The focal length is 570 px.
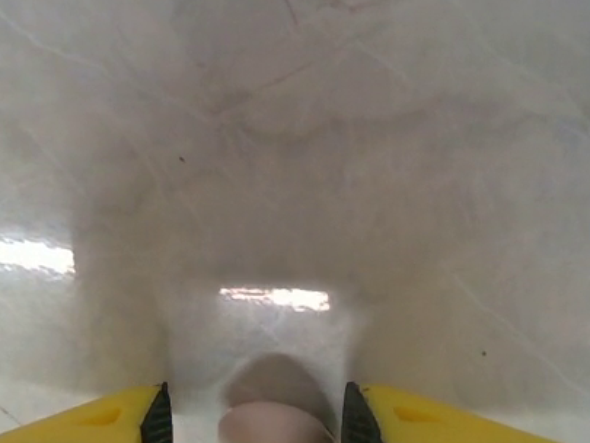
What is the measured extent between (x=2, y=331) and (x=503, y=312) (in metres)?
0.078

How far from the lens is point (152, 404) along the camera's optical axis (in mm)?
81

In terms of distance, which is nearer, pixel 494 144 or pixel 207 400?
pixel 494 144

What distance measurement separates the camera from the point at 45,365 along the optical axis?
9.2cm

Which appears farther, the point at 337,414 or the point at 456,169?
the point at 337,414

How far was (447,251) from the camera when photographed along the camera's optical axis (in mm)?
83

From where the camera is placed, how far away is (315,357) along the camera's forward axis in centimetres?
9.2

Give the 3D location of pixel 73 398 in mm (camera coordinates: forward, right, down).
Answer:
(96, -38, 30)

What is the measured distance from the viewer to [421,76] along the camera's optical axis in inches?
2.82

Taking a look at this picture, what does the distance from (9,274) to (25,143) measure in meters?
0.022

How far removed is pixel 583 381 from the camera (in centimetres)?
9.5

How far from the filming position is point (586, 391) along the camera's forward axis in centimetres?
9.6

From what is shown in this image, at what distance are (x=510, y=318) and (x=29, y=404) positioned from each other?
3.16 inches

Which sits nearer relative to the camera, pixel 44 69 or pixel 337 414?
pixel 44 69

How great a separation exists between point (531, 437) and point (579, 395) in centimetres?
2.9

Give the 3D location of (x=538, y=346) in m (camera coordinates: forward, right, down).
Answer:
(0.092, 0.037, 0.019)

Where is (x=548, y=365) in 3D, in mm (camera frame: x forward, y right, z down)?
(94, 39, 22)

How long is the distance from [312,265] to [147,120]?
0.103 ft

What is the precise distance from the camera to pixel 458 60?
71 millimetres

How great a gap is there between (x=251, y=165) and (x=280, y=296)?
22mm

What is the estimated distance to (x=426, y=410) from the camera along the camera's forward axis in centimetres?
8.1
